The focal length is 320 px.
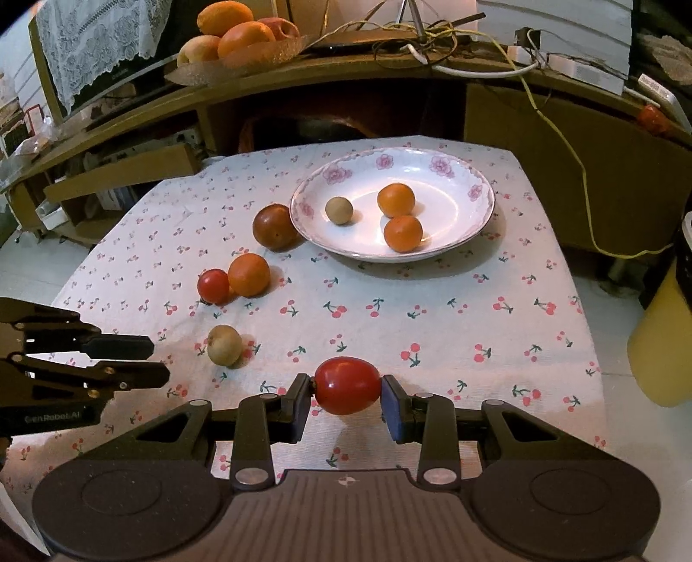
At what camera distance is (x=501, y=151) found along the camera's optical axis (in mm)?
364

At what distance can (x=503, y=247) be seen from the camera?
0.25 meters

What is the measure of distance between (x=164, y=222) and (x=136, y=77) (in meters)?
0.57

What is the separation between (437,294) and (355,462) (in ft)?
0.43

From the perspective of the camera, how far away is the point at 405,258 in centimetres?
21.0

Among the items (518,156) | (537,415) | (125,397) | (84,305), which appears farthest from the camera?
(518,156)

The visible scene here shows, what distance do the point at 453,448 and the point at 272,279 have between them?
0.23 meters

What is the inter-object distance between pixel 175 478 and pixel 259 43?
0.45m

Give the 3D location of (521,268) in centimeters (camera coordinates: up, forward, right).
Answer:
(2.9, 23.0, 13.9)

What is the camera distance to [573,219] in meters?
0.40

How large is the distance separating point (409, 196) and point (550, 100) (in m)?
0.28

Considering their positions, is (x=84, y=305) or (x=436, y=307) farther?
(x=84, y=305)

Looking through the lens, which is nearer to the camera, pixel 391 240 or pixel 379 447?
pixel 379 447

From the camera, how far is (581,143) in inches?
12.36

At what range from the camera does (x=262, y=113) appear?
1.525ft

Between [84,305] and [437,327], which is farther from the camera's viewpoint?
[84,305]

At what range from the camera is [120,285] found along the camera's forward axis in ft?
0.96

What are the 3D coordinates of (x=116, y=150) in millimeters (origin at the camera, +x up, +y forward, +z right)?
(336, 503, -505)

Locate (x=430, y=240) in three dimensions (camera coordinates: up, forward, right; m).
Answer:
(0.053, 0.256, 0.068)

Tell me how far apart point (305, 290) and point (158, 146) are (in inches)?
18.50

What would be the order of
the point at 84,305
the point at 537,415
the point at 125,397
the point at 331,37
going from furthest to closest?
1. the point at 331,37
2. the point at 84,305
3. the point at 125,397
4. the point at 537,415

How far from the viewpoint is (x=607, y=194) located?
1.131ft

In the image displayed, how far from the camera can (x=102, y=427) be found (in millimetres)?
186
